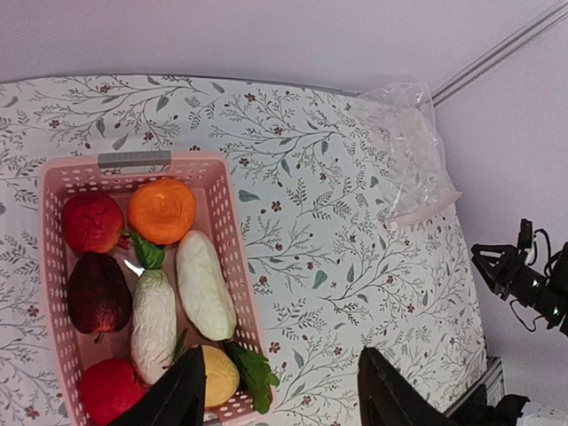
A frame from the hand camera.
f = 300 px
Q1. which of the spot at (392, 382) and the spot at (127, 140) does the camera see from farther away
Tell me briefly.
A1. The spot at (127, 140).

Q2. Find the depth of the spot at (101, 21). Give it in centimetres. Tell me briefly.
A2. Estimated at 29.6 cm.

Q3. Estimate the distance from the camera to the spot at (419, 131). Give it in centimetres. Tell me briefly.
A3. Maybe 67.6 cm.

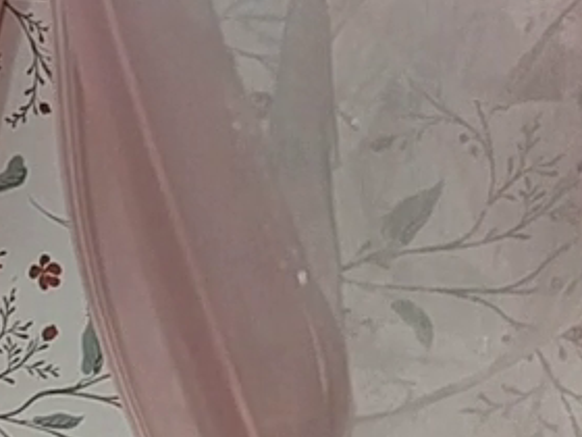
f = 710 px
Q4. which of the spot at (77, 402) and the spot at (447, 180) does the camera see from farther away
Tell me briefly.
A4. The spot at (77, 402).

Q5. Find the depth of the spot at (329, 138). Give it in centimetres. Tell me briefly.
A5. Estimated at 28.3 cm.

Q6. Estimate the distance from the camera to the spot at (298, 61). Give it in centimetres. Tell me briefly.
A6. Maybe 28.5 cm.

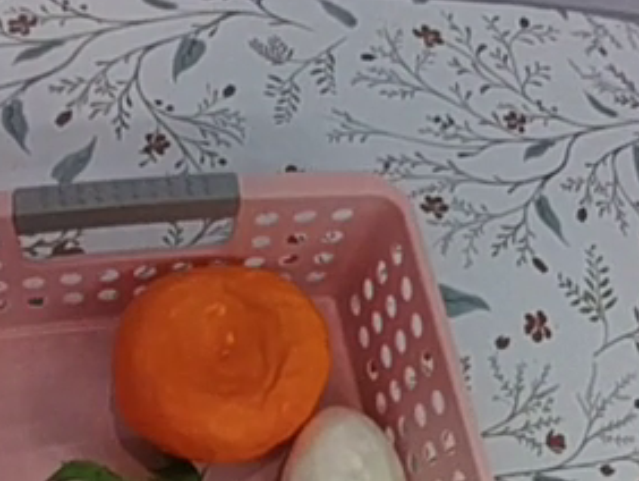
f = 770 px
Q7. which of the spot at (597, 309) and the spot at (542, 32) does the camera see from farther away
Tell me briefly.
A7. The spot at (542, 32).

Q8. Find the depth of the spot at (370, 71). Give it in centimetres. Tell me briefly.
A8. Estimated at 43.4 cm.

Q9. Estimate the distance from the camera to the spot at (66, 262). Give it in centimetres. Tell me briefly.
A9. Maybe 27.9 cm.

